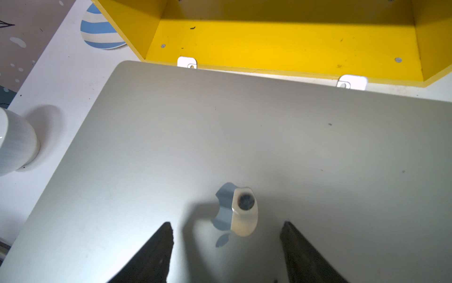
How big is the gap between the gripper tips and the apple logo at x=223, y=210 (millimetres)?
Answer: 14 mm
